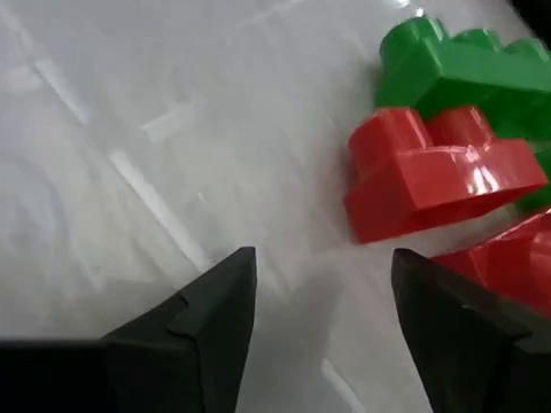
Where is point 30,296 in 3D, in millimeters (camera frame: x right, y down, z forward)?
(-63, 23, 97)

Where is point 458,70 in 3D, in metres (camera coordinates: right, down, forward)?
(0.067, -0.049, 0.131)

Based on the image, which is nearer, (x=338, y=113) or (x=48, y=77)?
(x=48, y=77)

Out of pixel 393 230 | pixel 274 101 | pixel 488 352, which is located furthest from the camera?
pixel 274 101

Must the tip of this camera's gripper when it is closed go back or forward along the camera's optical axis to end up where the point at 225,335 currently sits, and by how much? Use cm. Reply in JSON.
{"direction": "back", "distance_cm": 3.6}

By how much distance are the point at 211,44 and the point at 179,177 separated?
56 mm

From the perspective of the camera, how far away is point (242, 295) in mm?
86

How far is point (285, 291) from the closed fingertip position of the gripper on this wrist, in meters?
0.020

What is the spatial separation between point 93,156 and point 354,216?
87mm

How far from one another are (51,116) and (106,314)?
0.061m

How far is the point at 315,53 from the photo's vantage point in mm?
157

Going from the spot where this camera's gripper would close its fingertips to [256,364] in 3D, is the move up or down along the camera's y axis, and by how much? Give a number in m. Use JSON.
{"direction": "down", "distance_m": 0.030}

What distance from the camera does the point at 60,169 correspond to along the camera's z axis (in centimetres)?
10.9

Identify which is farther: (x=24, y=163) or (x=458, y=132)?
(x=458, y=132)

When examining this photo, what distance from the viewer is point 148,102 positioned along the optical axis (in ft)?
0.408

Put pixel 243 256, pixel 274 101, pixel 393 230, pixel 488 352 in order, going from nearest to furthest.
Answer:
pixel 488 352
pixel 243 256
pixel 393 230
pixel 274 101

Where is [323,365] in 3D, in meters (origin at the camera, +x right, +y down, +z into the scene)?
(0.016, 0.052, 0.119)

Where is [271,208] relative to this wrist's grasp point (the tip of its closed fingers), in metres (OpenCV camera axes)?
(-0.016, -0.018, 0.020)

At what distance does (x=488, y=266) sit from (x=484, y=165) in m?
0.035

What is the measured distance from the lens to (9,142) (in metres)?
0.106

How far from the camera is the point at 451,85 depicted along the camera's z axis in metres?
0.132

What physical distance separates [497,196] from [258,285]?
0.089m

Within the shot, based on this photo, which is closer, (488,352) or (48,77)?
(488,352)

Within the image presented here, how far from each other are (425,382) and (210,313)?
58mm

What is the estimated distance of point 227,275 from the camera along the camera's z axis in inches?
3.28

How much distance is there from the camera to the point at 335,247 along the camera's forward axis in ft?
0.437

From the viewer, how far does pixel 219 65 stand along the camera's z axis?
0.138 meters
